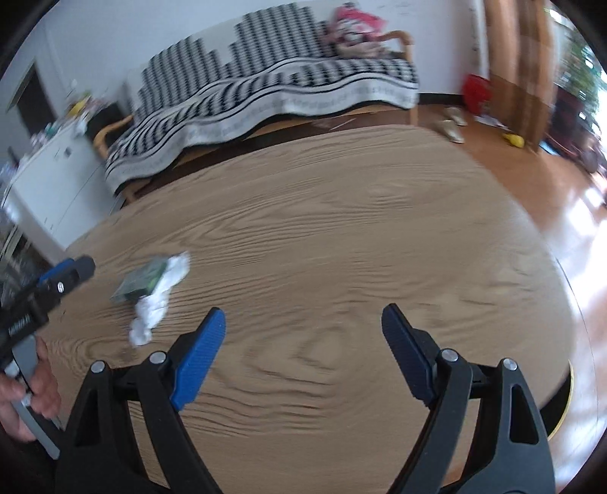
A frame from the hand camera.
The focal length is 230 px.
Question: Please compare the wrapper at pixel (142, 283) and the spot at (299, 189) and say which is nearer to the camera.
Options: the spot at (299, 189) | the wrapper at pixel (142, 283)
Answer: the wrapper at pixel (142, 283)

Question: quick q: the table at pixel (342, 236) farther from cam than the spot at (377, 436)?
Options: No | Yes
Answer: Yes

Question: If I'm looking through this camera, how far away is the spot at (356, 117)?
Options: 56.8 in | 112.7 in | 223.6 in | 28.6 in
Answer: 56.8 in

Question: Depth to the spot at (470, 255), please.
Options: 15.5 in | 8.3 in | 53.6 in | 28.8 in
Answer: 8.3 in

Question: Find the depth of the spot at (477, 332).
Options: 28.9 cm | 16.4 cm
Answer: 16.4 cm

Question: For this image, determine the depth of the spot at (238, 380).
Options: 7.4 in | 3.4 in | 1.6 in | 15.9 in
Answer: 7.4 in

